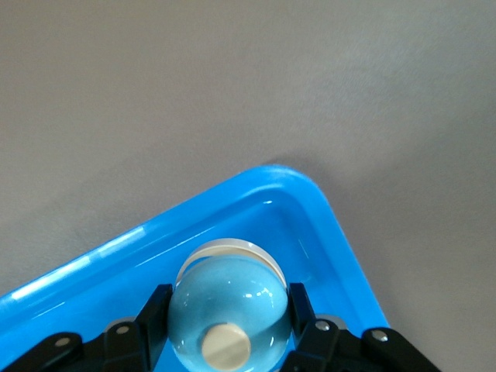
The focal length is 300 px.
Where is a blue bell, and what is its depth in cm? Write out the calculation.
Pixel: (229, 302)
Edges: (170, 305), (288, 305)
Span in the image = 288 - 170 = 118 px
Actual span ≈ 5.2 cm
Depth = focal length · actual span / span in the image = 300 · 5.2 / 118 = 13.2 cm
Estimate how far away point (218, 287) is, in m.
0.124
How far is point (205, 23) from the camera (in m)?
0.204
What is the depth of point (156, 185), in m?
0.211
